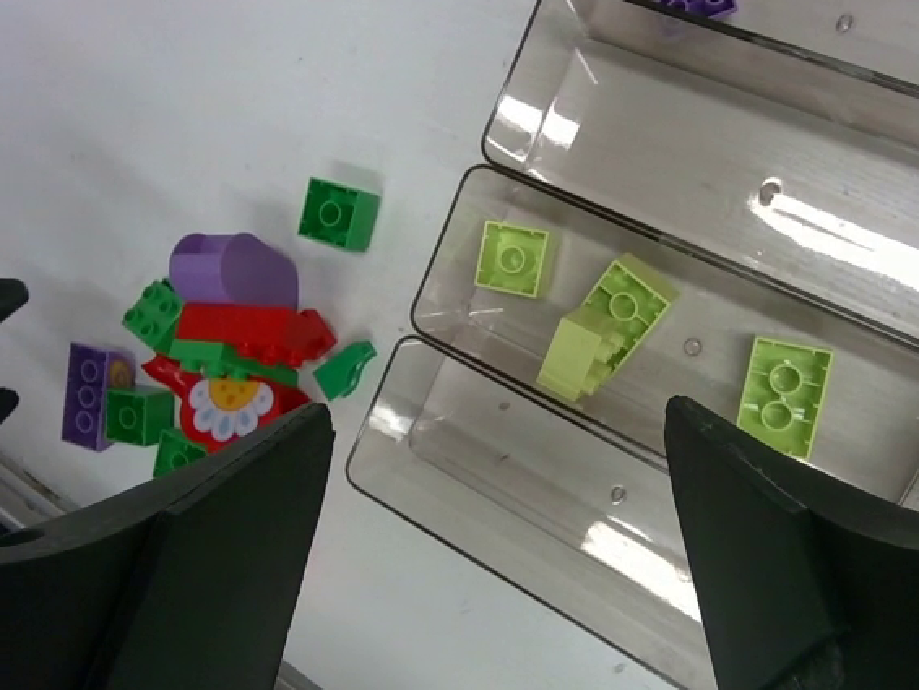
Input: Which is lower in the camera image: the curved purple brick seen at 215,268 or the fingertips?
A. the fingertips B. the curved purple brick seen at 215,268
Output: A
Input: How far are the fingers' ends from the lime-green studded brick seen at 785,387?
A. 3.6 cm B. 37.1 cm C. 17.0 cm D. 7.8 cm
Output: C
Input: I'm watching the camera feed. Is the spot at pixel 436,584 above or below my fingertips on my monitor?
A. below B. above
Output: A
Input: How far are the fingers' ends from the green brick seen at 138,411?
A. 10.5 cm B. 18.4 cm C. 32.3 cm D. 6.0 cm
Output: C
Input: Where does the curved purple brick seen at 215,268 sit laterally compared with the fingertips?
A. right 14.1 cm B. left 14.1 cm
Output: B
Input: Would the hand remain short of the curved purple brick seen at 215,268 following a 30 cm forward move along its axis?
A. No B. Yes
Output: A
